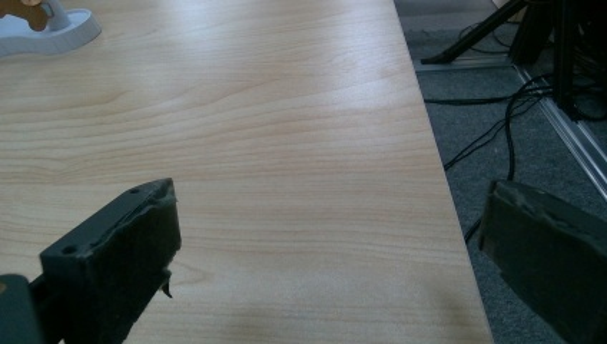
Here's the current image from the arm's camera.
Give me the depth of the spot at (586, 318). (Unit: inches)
2.4

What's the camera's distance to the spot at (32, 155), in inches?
7.4

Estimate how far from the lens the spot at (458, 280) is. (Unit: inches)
4.4

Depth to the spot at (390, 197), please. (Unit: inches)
5.5

